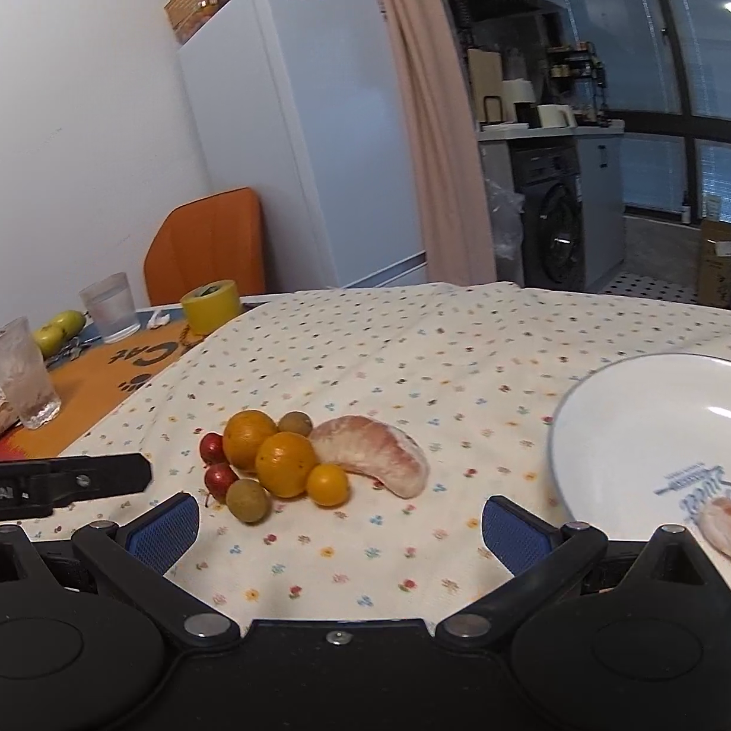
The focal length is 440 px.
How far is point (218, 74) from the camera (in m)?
0.958
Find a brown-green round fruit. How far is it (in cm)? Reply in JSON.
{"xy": [247, 500], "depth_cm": 25.2}
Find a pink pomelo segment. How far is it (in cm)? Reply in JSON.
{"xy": [374, 453], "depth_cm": 27.0}
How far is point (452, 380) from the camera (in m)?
0.344
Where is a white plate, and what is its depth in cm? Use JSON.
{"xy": [623, 416], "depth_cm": 23.5}
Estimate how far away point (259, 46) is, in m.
0.798
